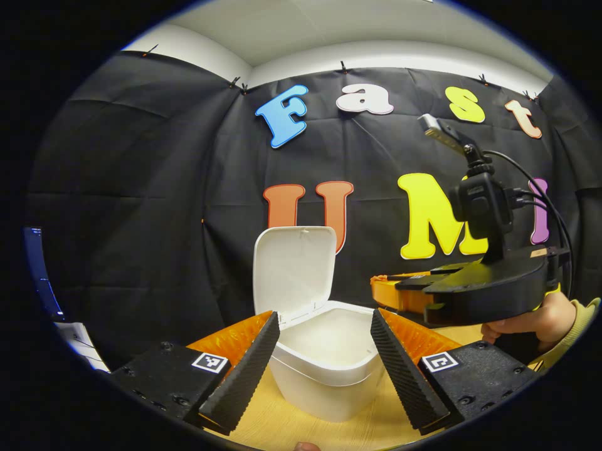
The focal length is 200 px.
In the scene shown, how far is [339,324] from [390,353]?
333 millimetres

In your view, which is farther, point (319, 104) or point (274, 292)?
point (319, 104)

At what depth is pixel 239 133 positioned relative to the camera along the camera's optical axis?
74.8 cm

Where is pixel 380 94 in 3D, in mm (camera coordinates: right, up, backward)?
(296, 618, -606)

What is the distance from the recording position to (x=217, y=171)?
73.3 cm

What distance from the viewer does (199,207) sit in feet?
2.317

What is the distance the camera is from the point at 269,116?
74.0 cm

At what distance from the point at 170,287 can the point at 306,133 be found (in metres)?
0.801

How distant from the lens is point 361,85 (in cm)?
63.2

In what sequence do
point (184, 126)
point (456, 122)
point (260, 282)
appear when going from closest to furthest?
point (260, 282) < point (456, 122) < point (184, 126)

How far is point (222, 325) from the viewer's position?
68.4cm

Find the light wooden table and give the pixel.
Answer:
(299, 425)

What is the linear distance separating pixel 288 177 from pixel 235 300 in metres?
0.559

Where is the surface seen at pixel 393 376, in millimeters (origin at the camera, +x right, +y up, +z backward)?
(44, -91, -68)

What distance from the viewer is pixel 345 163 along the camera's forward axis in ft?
2.044

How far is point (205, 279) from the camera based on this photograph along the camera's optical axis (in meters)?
0.686

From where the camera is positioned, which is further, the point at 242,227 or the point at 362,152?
the point at 242,227

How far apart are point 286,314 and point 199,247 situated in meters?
0.528
